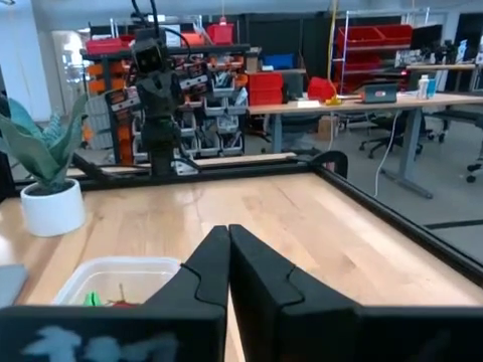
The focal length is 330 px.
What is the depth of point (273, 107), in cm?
233.3
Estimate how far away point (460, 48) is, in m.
3.300
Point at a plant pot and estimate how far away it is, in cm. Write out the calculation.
Pixel: (52, 205)
Opposite edges: (22, 213), (83, 203)
Apparent size = √((83 - 22)² + (213 - 203)²) = 62 px
Real size ≈ 10.1 cm
Depth = focal length · real size / apparent size = 330 · 10.1 / 62 = 53.8 cm
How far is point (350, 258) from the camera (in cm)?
44.3
